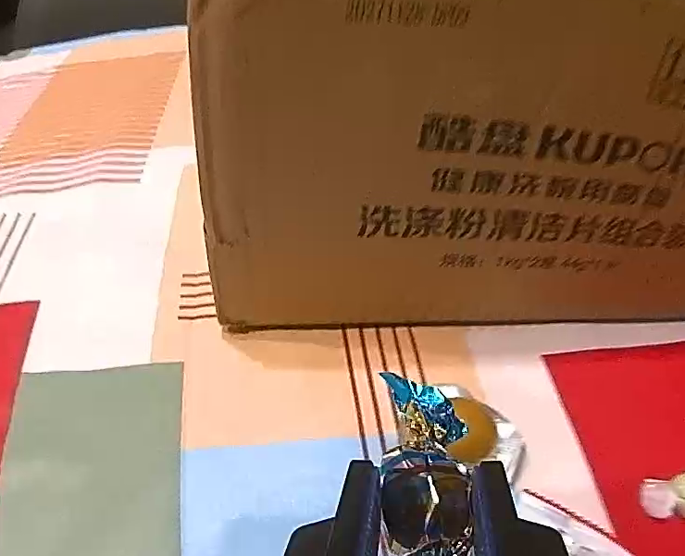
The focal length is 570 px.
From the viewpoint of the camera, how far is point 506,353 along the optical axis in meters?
0.220

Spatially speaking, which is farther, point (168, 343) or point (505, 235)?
point (168, 343)

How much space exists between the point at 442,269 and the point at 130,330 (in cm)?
12.6

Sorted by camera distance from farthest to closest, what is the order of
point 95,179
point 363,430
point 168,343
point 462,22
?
point 95,179, point 168,343, point 363,430, point 462,22

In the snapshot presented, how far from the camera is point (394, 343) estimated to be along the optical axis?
0.223 m

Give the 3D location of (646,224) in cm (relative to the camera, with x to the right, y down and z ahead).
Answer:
(11.3, -2.2, 19.1)

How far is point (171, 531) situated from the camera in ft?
0.532

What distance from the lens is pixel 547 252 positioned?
7.87 inches

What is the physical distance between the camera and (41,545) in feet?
0.504

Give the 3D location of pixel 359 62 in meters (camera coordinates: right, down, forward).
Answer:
(0.003, -0.059, 0.147)

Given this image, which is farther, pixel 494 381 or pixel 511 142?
pixel 494 381

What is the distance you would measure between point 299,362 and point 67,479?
98mm

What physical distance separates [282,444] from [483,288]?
9.4 centimetres

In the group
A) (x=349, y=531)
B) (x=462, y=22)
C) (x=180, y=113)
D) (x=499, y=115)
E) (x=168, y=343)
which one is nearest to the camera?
(x=349, y=531)

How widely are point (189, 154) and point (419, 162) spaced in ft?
0.625

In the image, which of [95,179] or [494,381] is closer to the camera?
[494,381]

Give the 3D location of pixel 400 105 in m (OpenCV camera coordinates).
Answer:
(0.015, -0.049, 0.157)

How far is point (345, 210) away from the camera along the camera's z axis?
182 mm

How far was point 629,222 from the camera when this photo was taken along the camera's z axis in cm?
19.1

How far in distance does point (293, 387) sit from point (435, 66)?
0.398 ft

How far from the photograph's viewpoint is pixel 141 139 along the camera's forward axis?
33.4 centimetres

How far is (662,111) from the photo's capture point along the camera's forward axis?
157mm

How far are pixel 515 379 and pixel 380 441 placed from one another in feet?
0.199
